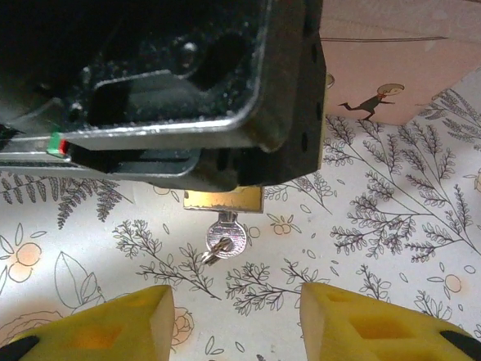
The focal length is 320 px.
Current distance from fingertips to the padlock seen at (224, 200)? 1.5 in
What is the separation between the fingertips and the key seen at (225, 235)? 1.4 in
